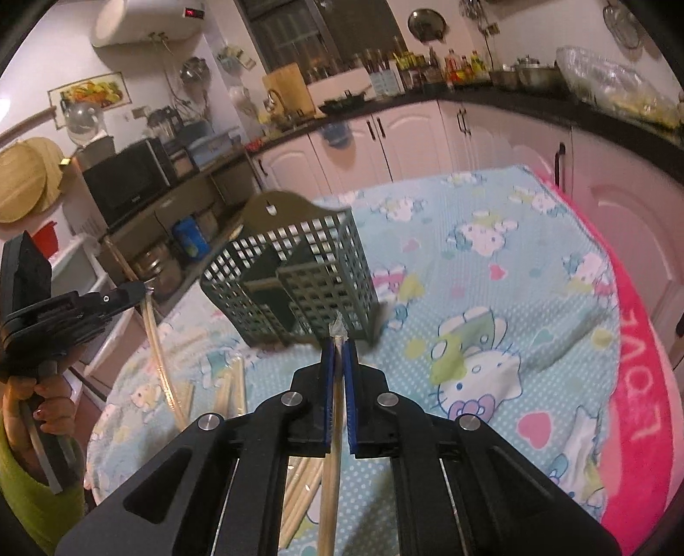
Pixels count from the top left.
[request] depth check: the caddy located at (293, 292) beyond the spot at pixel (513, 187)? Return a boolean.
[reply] false
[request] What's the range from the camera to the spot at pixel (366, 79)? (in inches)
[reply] about 63.5 inches
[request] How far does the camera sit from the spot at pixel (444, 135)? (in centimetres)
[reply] about 134.9 centimetres
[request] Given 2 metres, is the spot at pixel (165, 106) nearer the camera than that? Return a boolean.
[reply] true
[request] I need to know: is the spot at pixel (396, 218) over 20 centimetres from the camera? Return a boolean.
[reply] true
